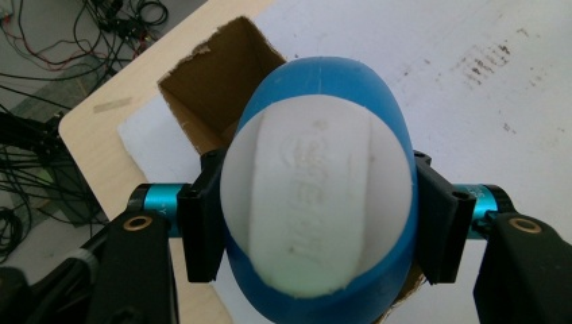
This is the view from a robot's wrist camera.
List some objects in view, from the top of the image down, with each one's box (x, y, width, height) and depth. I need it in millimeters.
1. white paper sheet: [120, 0, 452, 324]; 365 mm
2. brown cardboard box: [159, 18, 265, 305]; 295 mm
3. black cable: [0, 169, 32, 94]; 1107 mm

